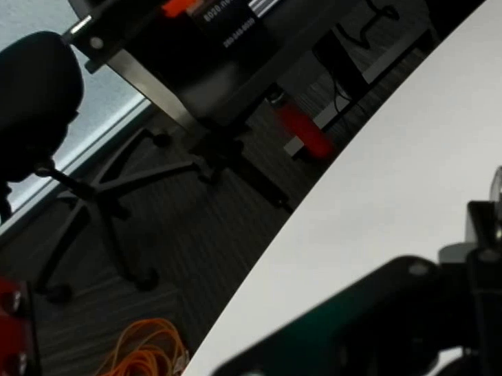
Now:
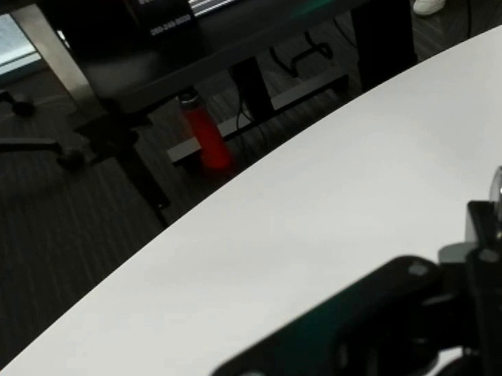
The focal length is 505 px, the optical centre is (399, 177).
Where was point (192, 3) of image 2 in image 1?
[252, 5]
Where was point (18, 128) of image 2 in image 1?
[162, 158]
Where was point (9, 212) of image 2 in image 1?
[174, 230]
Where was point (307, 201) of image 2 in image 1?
[404, 168]
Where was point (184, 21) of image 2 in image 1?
[250, 25]
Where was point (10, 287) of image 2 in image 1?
[191, 293]
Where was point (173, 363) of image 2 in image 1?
hidden
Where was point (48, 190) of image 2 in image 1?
[198, 204]
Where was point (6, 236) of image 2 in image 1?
[177, 250]
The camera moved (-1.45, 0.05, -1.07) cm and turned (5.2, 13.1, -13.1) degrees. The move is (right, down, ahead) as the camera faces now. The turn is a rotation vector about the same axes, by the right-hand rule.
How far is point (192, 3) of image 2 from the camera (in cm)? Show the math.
Same point in image 1: (252, 5)
Lens distortion: small
Without the rotation = (252, 5) rotated by (-5.2, -13.1, 13.1) degrees = (166, -2)
Parallax in x = 166 - 192 = -26 px
Pixels from centre = 166 - 399 = -233 px
Depth = (focal length * move right - pixels from centre * move ahead) / parallax = (505 * (-1.45) - (-233) * (-1.07)) / (-26) = (-732.25 - 249.31) / (-26) = -981.56 / (-26) = 37.8 cm
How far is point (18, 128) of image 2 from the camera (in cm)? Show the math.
Same point in image 1: (162, 158)
Lens distortion: small
Without the rotation = (162, 158) rotated by (-5.2, -13.1, 13.1) degrees = (11, 129)
Parallax in x = 11 - 18 = -7 px, too small to triangulate
Estimated depth ≈ 170.2 cm
